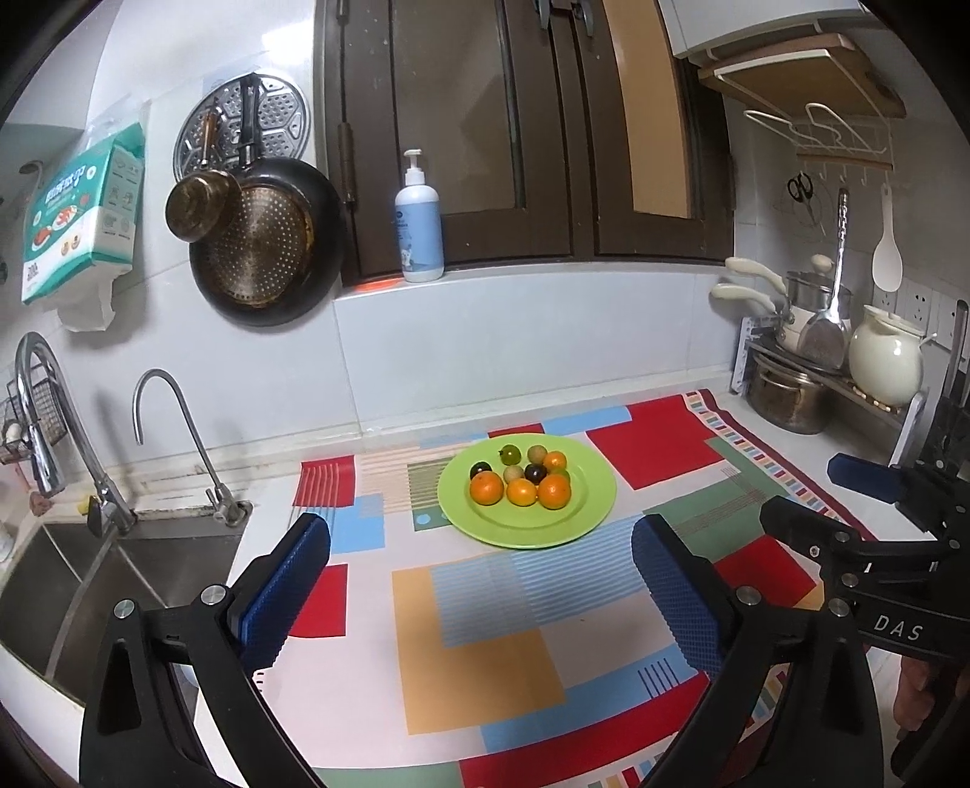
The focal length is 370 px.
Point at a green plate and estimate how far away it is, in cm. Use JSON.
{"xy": [503, 524], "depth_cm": 40.7}
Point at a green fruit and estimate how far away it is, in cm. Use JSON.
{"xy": [510, 453], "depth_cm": 50.0}
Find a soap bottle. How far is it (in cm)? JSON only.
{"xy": [416, 203], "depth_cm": 41.9}
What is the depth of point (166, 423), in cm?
45.7
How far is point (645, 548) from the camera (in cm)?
10.0
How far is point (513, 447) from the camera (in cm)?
50.4
